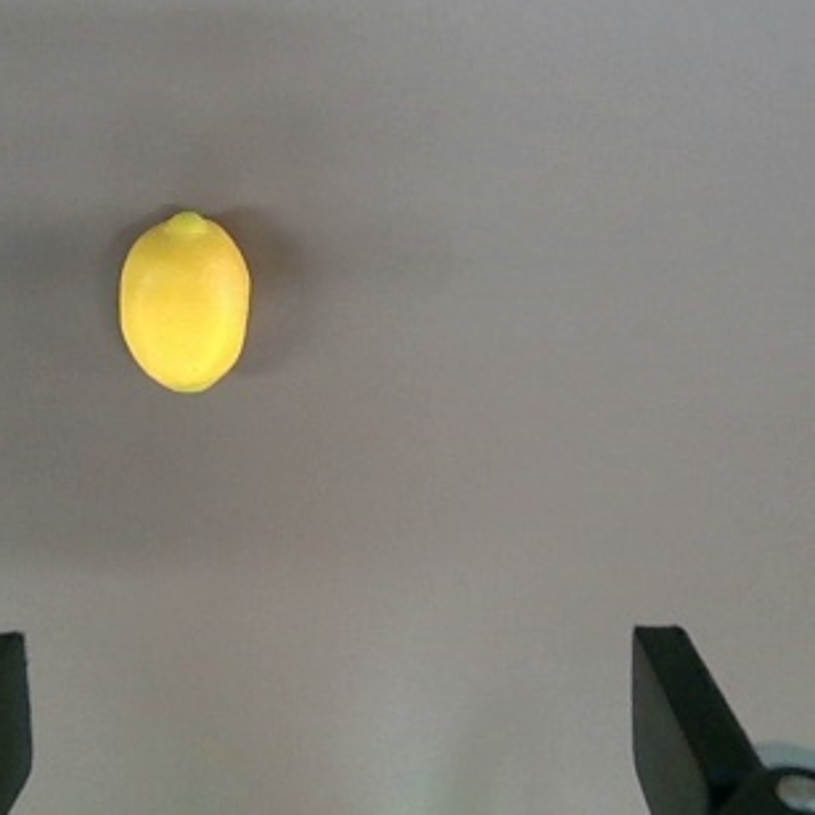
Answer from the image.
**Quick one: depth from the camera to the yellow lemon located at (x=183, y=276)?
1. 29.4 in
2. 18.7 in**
2. 18.7 in

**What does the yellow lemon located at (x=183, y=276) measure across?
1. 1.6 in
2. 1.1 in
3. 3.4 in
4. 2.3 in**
4. 2.3 in

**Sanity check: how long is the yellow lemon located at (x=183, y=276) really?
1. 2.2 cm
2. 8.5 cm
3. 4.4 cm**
2. 8.5 cm

